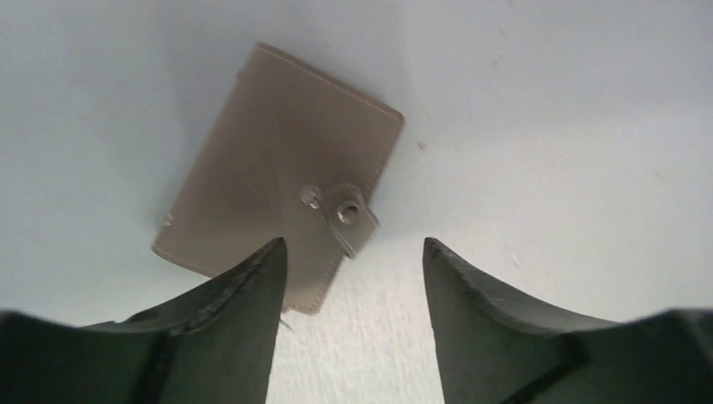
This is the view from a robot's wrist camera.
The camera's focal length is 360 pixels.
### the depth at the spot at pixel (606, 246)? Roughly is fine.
Maybe 21 centimeters.

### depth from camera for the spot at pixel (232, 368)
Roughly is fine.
Maybe 8 centimeters.

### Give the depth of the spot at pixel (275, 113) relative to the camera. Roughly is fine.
That's 16 centimeters.

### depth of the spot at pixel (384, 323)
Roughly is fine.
Approximately 19 centimeters.

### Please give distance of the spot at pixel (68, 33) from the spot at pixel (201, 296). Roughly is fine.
Straight line: 15 centimeters.

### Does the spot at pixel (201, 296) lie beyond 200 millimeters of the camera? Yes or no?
No.

